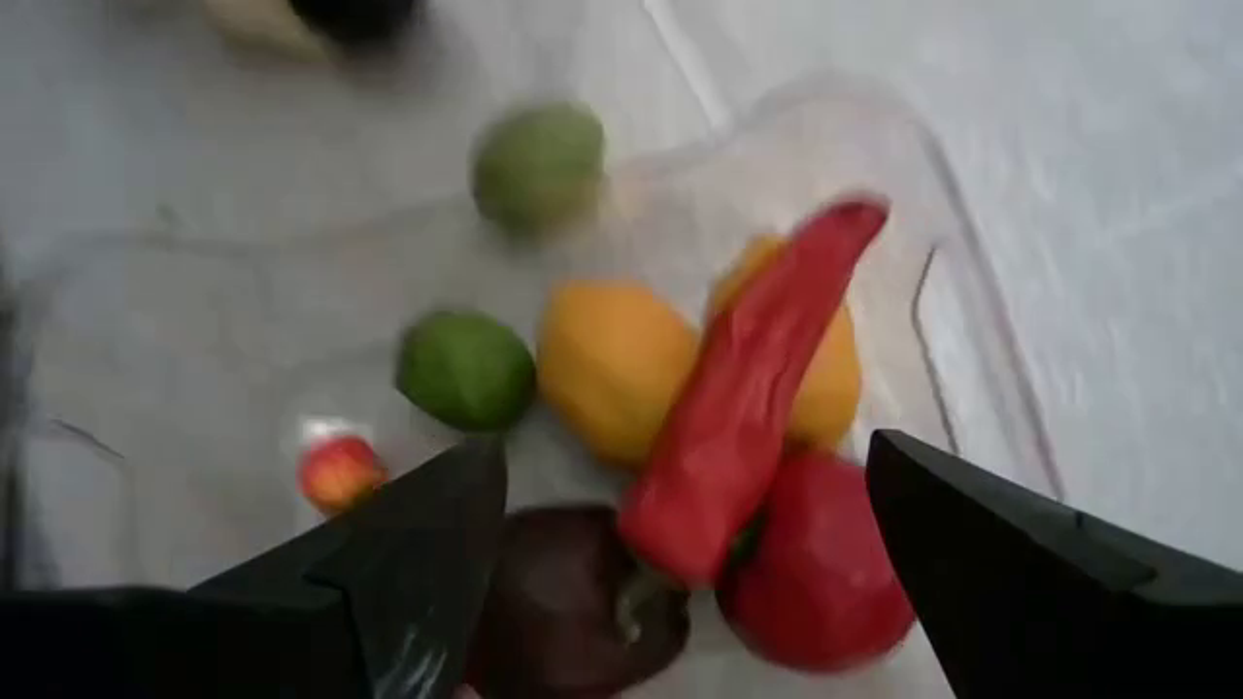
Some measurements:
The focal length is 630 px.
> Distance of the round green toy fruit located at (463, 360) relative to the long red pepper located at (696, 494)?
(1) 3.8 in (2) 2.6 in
1
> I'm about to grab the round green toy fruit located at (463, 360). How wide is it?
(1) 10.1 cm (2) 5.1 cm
2
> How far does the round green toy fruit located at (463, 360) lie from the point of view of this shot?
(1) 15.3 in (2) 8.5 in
2
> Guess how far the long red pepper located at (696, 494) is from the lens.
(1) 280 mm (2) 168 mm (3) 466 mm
2
